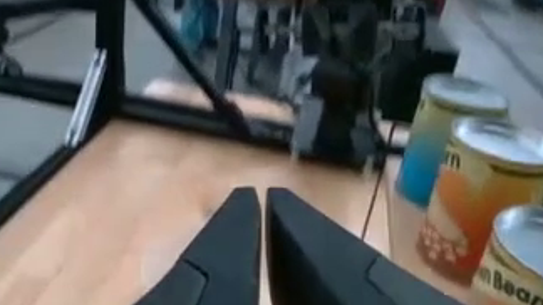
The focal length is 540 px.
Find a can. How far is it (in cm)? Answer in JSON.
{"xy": [501, 158], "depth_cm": 32.7}
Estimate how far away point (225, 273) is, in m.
0.068
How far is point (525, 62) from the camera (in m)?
4.197
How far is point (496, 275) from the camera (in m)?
0.248
